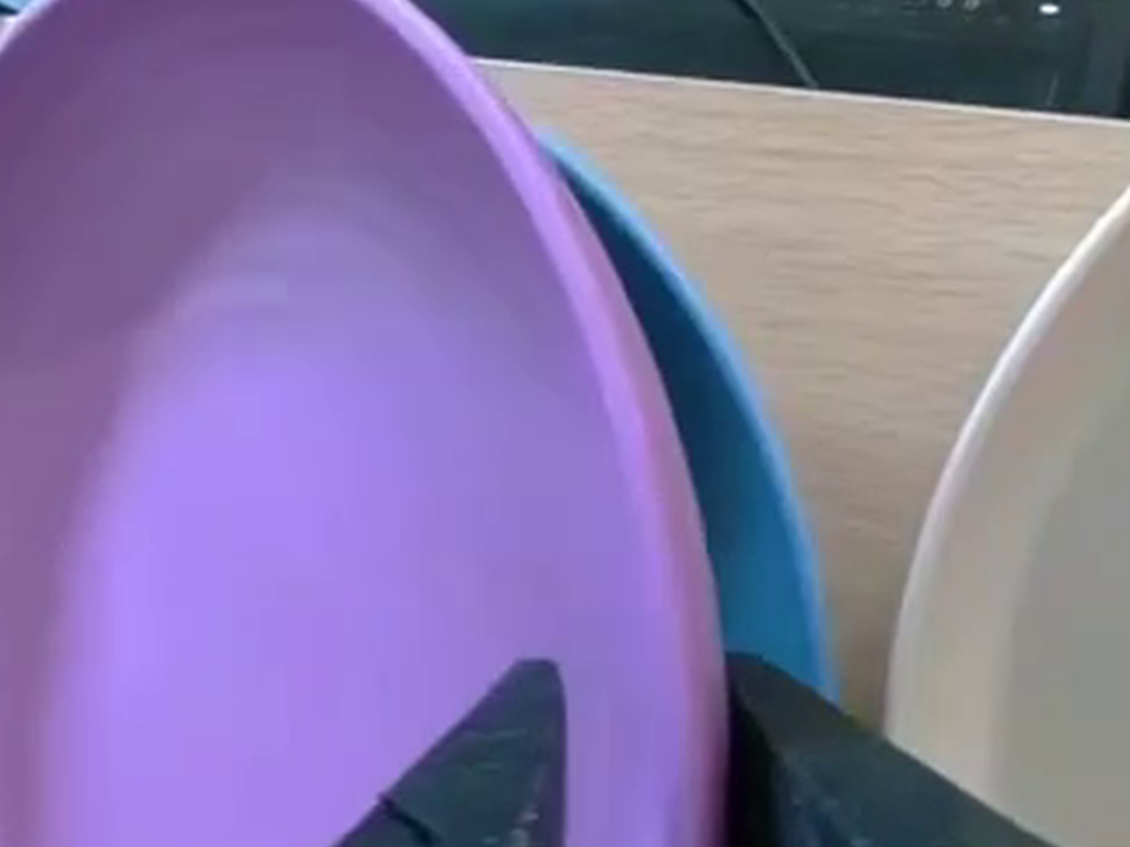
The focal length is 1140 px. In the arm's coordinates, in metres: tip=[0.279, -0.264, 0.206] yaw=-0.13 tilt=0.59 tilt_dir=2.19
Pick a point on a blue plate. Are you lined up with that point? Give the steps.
Blue plate: pixel (771, 582)
Spot straight below the gripper: (672, 695)
Gap right in the image: about 0.007 m
Gap up in the image: about 0.011 m
Image right, in the arm's axes = (cos(yaw), sin(yaw)) = (cos(-0.13), sin(-0.13)) = (0.992, -0.130)
Image up, in the arm's axes = (-sin(yaw), cos(yaw)) = (0.130, 0.992)
Move = gap right * image right + gap up * image up = 0.007 * (0.992, -0.130) + 0.011 * (0.130, 0.992) = (0.008, 0.010) m
Target = tip + move = (0.279, -0.264) + (0.008, 0.010) = (0.287, -0.254) m
Distance to move = sqrt(0.008^2 + 0.010^2) = 0.013 m
Lined up (within 0.02 m)? 0.013 < 0.02, so yes
